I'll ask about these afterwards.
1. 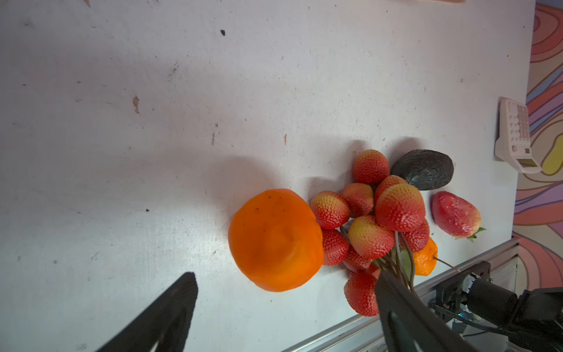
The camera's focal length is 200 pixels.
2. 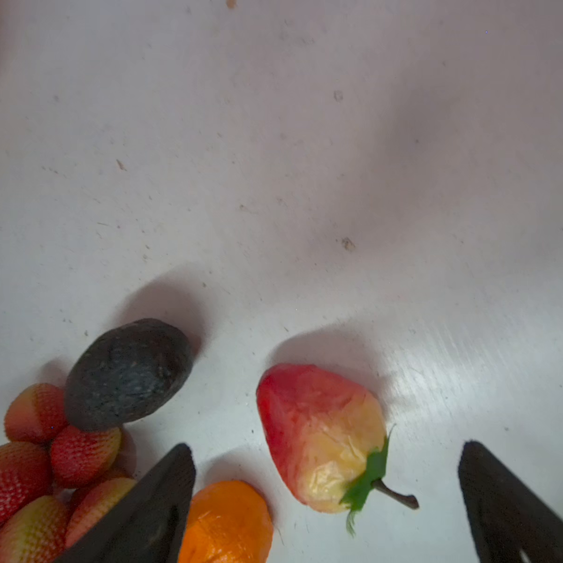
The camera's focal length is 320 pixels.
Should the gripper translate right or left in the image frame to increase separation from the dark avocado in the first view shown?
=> left
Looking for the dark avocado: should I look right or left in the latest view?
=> left
